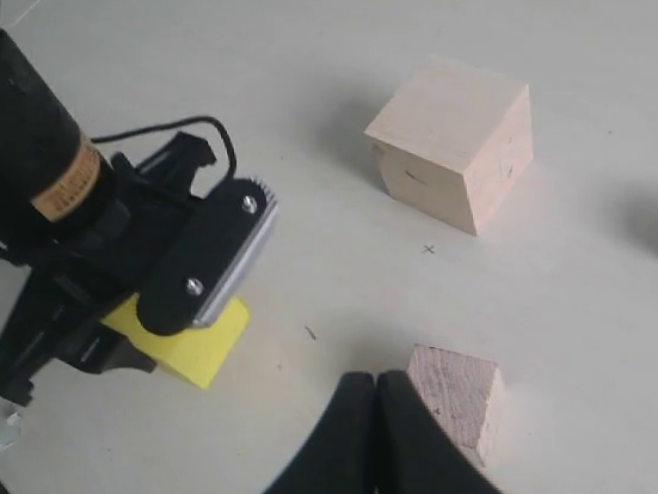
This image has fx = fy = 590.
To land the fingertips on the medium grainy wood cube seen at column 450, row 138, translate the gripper 5.4cm to the right, 1.0cm up and 27.6cm forward.
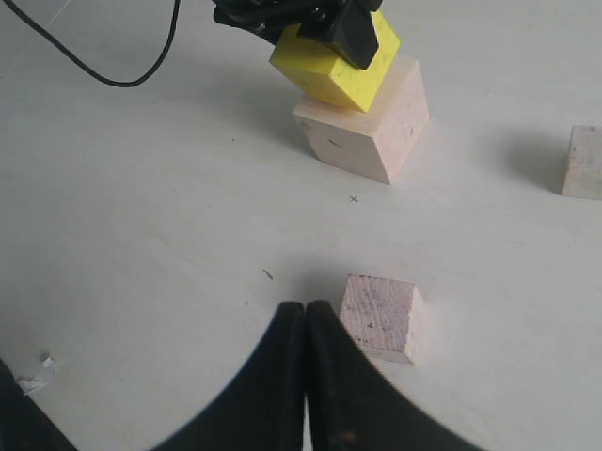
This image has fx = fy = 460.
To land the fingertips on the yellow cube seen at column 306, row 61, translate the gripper 0.6cm to the right, 5.6cm up and 23.9cm forward.
